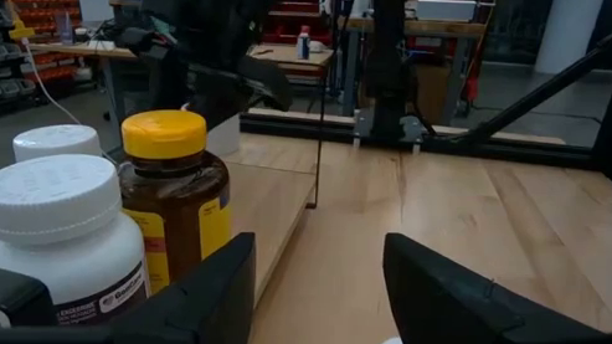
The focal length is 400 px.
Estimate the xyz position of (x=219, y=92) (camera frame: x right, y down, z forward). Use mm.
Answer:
(-76, -69, 352)

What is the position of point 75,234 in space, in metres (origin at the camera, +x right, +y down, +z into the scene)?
(-0.091, 0.025, 0.154)

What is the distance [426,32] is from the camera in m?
2.330

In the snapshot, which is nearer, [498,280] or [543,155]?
[498,280]

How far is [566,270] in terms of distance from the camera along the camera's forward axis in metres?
0.431

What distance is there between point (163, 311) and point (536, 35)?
588.9cm

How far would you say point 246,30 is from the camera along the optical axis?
36.4 centimetres

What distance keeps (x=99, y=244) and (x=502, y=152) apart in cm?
72.0

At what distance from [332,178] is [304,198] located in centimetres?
18.2

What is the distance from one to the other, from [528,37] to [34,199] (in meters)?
5.842

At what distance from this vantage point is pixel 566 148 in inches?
29.36

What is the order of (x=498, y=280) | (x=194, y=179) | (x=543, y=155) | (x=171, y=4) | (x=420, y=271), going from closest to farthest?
(x=420, y=271) → (x=194, y=179) → (x=171, y=4) → (x=498, y=280) → (x=543, y=155)

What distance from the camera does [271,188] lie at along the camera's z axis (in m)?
0.466

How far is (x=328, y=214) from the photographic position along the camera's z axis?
512 mm

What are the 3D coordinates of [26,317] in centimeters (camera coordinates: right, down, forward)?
(-6.9, 3.6, 9.5)

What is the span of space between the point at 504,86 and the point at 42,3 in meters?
5.017

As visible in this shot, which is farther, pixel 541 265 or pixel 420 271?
pixel 541 265

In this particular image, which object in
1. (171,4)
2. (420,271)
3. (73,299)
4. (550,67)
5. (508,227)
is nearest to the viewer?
(420,271)

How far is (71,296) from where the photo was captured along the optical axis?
156 mm

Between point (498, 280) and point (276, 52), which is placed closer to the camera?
point (498, 280)

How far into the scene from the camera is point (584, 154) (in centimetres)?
72.2

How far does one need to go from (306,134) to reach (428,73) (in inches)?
83.44

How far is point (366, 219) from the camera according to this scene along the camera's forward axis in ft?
1.668
